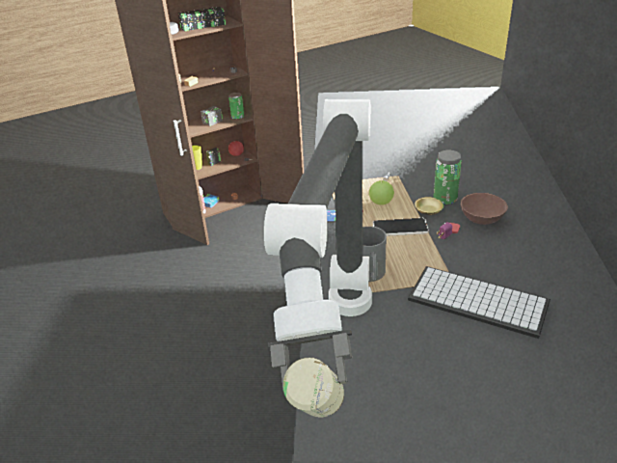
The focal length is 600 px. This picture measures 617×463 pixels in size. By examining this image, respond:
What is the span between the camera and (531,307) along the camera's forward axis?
1.367 metres

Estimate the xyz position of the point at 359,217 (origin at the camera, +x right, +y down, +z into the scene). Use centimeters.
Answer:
(10.7, -2.9, 125.9)

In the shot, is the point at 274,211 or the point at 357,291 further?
the point at 357,291

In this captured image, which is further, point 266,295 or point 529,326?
point 266,295

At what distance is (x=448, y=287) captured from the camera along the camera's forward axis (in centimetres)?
143.5

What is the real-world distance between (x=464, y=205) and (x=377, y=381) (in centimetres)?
67.5

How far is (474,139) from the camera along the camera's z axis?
209.5 centimetres

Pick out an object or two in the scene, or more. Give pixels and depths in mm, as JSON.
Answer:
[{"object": "keyboard", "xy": [481, 301], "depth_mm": 1395}, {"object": "phone", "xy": [402, 226], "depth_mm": 1669}, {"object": "jar", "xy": [312, 388], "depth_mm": 760}, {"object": "bowl", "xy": [429, 205], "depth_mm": 1753}]

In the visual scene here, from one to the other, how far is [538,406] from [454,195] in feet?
2.398

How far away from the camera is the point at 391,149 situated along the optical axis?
6.762 ft

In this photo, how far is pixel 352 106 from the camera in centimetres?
111.2

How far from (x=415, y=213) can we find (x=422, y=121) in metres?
0.632

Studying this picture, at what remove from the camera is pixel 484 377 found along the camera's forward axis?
1.232m

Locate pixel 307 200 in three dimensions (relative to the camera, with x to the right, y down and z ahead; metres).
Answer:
(-0.002, -0.048, 0.919)

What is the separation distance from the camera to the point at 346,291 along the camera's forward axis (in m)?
1.378

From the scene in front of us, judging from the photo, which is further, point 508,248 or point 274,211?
point 508,248

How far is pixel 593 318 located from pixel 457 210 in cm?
50.8

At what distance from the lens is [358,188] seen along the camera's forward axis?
1.213m
